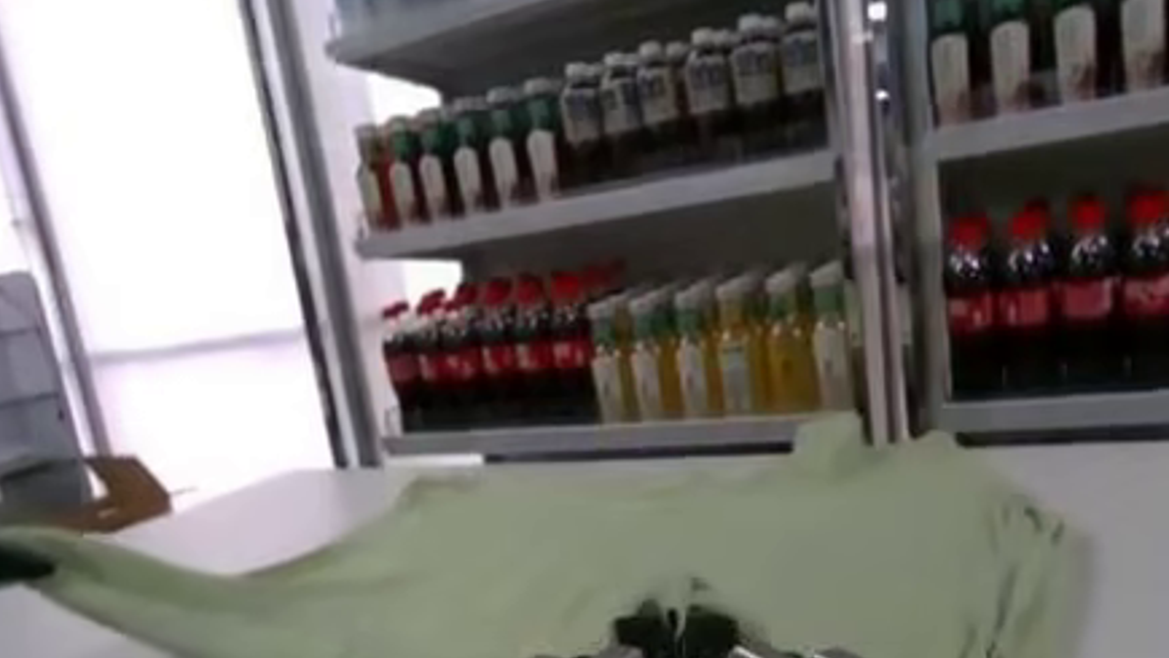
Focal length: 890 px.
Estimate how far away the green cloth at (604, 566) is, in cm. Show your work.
Real size ≈ 60.2 cm
Endpoints: (43, 584), (1085, 551)
Apparent size = √((1085 − 43)² + (584 − 551)²) = 1043 px
Distance = focal length × real size ÷ apparent size = 890 × 60.2 ÷ 1043 = 51.4 cm
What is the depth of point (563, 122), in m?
1.396
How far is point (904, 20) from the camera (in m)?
1.110
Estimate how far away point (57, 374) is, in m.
3.003
